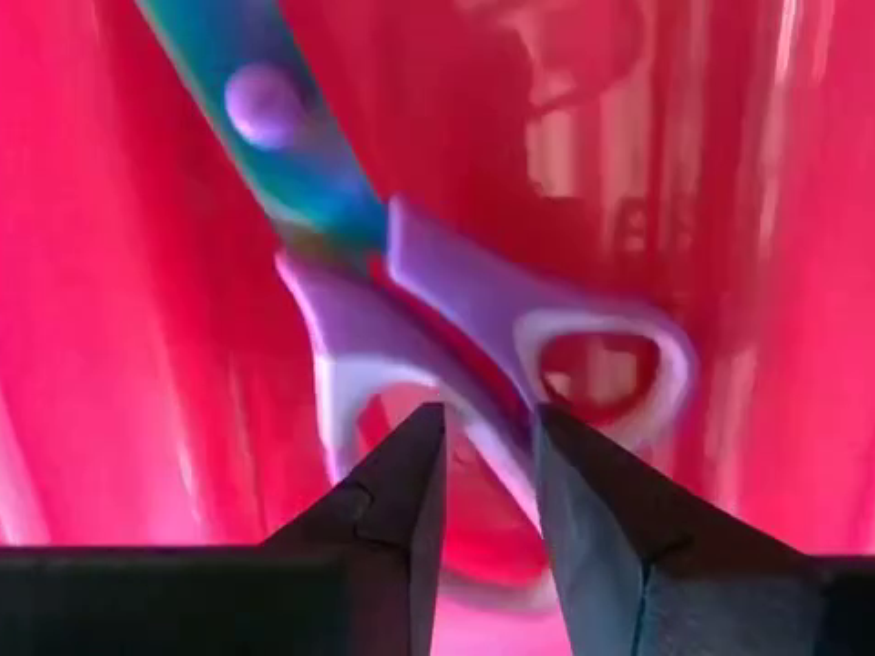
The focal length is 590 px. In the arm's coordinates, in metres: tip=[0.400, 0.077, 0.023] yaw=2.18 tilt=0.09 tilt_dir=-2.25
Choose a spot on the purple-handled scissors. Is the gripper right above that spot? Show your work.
Purple-handled scissors: pixel (392, 252)
Where the gripper would land: (495, 417)
Gap right in the picture ≈ -0.020 m
Gap up in the picture ≈ 0.032 m
Picture right, in the arm's axes = (cos(yaw), sin(yaw)) = (cos(2.18), sin(2.18)) = (-0.572, 0.820)
Picture up, in the arm's axes = (-sin(yaw), cos(yaw)) = (-0.820, -0.572)
Move = gap right × picture right + gap up × picture up = -0.020 × (-0.572, 0.820) + 0.032 × (-0.820, -0.572) = (-0.015, -0.035) m
New position = tip + move = (0.400, 0.077) + (-0.015, -0.035) = (0.385, 0.042) m
Length of the move = √((-0.015)² + (-0.035)²) = 0.038 m
Lined up (within 0.02 m)? 0.038 ≥ 0.02, so no
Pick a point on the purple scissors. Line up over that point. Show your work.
Purple scissors: pixel (483, 394)
Where the gripper would land: (495, 417)
Gap right in the picture ≈ -0.002 m
Gap up in the picture ≈ 0.004 m
Picture right, in the arm's axes = (cos(yaw), sin(yaw)) = (cos(2.18), sin(2.18)) = (-0.572, 0.820)
Picture up, in the arm's axes = (-sin(yaw), cos(yaw)) = (-0.820, -0.572)
Move = gap right × picture right + gap up × picture up = -0.002 × (-0.572, 0.820) + 0.004 × (-0.820, -0.572) = (-0.002, -0.004) m
New position = tip + move = (0.400, 0.077) + (-0.002, -0.004) = (0.398, 0.073) m
Length of the move = √((-0.002)² + (-0.004)²) = 0.004 m
Lined up already (within 0.02 m)? 0.004 < 0.02, so yes
